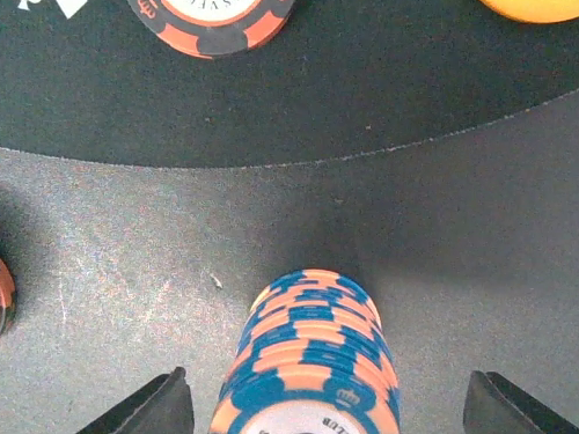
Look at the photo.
Camera-to-surface at (189, 67) range in cm? Tell me briefly.
Roughly 11.6 cm.

distance from the surface at (136, 123) to the surface at (540, 369) in cm? Tell me briefly.
approx 13.8 cm

Tell me the distance from the viewpoint to the surface at (359, 24). Report lengths in cm. Tell me briefly.
Close to 11.1 cm.

How far into the scene is the surface at (61, 56), counting from the camera in cm? Tell me briefly.
I'd estimate 11.7 cm.

